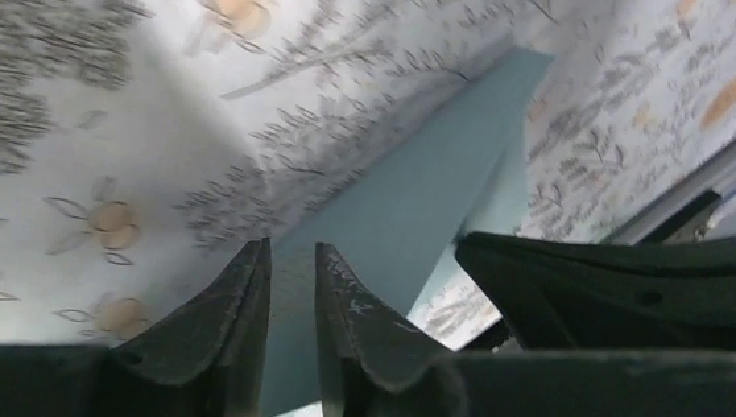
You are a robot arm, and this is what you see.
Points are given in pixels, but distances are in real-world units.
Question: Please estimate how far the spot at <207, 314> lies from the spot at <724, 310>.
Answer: Approximately 15.7 cm

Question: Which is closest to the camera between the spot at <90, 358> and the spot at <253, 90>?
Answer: The spot at <90, 358>

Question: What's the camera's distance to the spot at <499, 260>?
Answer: Approximately 24.0 cm

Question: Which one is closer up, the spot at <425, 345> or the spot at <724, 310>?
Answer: The spot at <425, 345>

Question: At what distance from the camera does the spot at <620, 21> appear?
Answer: Approximately 23.2 cm

